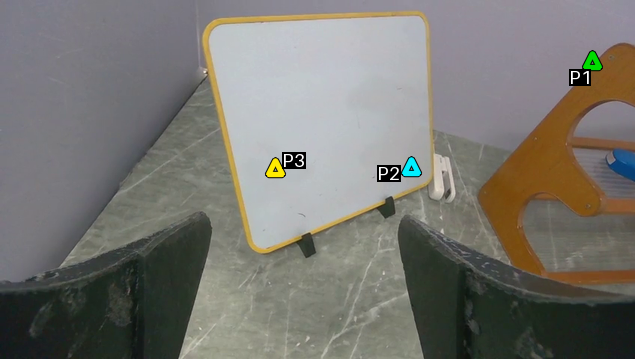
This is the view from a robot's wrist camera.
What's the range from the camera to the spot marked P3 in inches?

around 15.9 inches

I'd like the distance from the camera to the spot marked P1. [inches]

around 22.6 inches

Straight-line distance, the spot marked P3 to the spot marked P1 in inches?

around 23.9 inches

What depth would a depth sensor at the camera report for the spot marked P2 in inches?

around 21.1 inches

